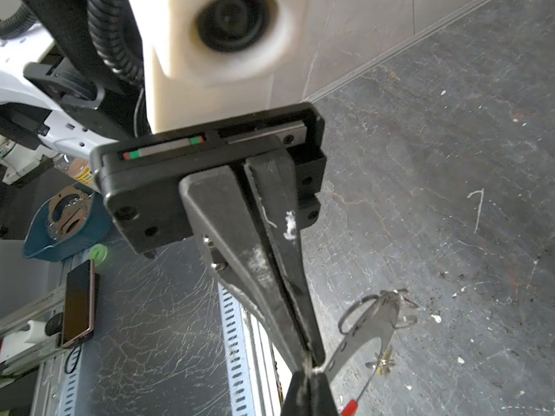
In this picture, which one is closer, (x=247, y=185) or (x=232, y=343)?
(x=247, y=185)

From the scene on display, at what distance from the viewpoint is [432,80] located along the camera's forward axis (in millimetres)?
524

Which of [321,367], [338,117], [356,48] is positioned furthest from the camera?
[356,48]

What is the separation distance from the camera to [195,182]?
4.30 inches

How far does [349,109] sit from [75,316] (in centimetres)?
69.8

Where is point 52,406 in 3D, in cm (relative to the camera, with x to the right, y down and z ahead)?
(-43.2, 36.5, 59.3)

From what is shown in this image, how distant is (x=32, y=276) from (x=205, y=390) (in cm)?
84.0

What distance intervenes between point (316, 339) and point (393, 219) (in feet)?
1.26

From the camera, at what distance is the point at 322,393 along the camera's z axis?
0.08m

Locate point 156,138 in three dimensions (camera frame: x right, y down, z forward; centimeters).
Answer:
(-4.8, -2.6, 12.3)

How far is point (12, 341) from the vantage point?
0.74 meters

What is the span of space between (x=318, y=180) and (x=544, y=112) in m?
0.47

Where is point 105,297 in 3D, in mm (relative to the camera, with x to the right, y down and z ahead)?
(-367, 184, 661)

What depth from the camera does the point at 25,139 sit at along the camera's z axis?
39.3 cm

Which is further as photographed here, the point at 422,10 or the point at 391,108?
the point at 422,10

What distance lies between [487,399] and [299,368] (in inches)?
13.60

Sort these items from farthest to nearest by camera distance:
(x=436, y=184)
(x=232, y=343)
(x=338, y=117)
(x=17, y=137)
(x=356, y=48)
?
(x=356, y=48) → (x=338, y=117) → (x=232, y=343) → (x=436, y=184) → (x=17, y=137)

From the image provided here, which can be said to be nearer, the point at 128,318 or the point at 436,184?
the point at 436,184

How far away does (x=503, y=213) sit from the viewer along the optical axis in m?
0.37

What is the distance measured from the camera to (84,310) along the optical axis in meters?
0.64

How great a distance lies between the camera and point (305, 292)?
0.341ft

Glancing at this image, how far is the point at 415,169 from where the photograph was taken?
460mm

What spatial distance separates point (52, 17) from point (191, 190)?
3.82 inches
